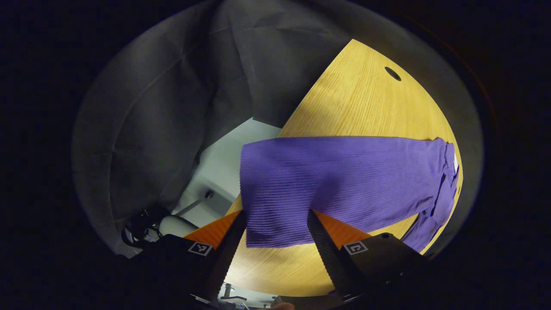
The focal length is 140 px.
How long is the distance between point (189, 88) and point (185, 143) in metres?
0.274

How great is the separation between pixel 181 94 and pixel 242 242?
19.11 inches

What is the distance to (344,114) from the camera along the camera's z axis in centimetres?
16.6

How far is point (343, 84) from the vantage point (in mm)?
174

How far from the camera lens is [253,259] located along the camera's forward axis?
13.2 cm

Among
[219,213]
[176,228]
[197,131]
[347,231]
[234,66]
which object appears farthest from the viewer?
[219,213]

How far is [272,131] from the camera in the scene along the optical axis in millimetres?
867

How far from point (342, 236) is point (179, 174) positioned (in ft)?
2.398

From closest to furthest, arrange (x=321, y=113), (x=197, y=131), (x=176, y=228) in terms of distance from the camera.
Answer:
(x=321, y=113) → (x=176, y=228) → (x=197, y=131)

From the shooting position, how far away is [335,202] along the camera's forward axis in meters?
0.140

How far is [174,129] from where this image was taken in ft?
1.294

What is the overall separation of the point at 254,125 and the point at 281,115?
0.647ft

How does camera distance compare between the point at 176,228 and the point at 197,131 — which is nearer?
the point at 176,228

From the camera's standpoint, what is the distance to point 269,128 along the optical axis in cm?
87.2

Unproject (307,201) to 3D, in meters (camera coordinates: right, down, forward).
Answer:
(0.035, 0.053, 0.139)

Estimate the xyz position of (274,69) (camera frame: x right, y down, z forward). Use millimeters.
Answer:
(-2, -435, 479)

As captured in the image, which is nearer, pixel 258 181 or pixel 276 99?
pixel 258 181

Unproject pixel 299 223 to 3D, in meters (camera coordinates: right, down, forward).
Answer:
(0.027, 0.080, 0.131)

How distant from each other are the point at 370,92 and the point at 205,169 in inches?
34.94

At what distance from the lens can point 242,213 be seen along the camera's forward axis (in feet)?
0.436

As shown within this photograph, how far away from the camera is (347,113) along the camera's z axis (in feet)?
0.545

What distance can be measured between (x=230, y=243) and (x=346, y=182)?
0.142m

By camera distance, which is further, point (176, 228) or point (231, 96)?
point (231, 96)
